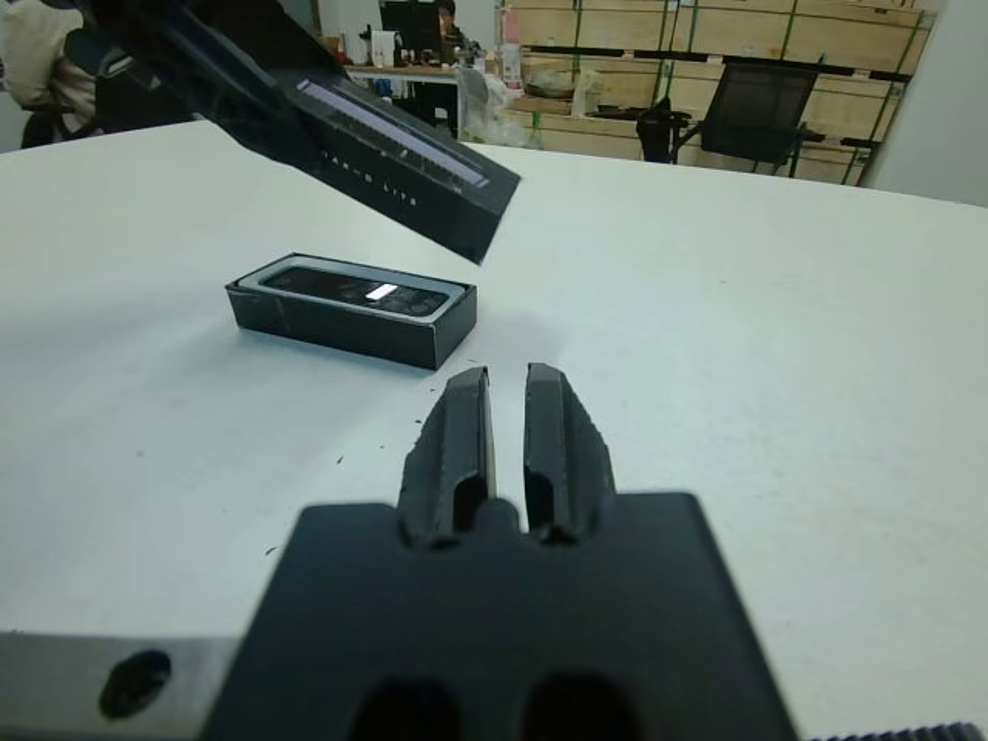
How far off is the box located at <403, 317> from whoever took this picture in centimetres? Round it. Number only. Answer: 20
Compute the real length of the box located at <403, 317>. In centimetres, please. Round it. Number only. Answer: 12
